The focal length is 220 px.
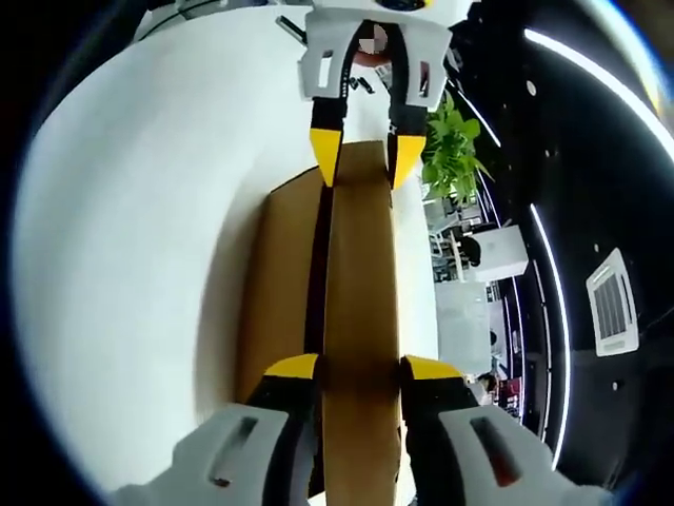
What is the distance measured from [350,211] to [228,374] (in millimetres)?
175

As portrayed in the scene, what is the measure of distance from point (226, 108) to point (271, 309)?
0.799 feet

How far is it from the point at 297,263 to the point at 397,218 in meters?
0.53

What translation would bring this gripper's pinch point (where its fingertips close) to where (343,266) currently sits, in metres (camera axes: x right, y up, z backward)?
(-0.018, 0.050, -0.007)

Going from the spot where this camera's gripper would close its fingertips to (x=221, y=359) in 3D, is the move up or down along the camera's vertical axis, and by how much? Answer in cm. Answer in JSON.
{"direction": "down", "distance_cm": 3.4}

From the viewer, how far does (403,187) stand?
83.4 centimetres

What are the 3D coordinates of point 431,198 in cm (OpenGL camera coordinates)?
(24.7, 18.9, -66.4)

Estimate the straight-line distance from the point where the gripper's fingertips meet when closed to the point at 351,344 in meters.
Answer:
0.02

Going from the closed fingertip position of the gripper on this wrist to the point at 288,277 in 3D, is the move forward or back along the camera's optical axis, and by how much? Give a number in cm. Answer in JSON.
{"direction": "forward", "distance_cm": 4.1}

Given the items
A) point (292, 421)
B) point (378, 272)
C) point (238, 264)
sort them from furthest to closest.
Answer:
1. point (238, 264)
2. point (378, 272)
3. point (292, 421)

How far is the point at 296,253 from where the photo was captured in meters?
0.17

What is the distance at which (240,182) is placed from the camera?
0.680 ft

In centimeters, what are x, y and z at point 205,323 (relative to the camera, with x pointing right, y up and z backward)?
(-12.5, -5.5, -14.9)

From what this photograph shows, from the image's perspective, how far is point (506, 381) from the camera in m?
2.16

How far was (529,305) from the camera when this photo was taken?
13.162ft

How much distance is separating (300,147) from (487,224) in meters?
5.33

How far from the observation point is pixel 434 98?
0.12 metres

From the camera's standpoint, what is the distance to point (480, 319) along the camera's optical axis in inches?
35.44

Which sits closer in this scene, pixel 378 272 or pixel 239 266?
pixel 378 272

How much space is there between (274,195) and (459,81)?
624.0cm

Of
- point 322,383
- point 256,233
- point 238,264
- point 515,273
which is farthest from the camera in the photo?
point 515,273

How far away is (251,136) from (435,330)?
0.90m

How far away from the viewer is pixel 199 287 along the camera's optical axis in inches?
5.99

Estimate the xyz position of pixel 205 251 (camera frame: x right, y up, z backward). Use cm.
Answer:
(-13.1, 0.5, -16.3)

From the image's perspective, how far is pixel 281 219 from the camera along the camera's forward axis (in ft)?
0.68
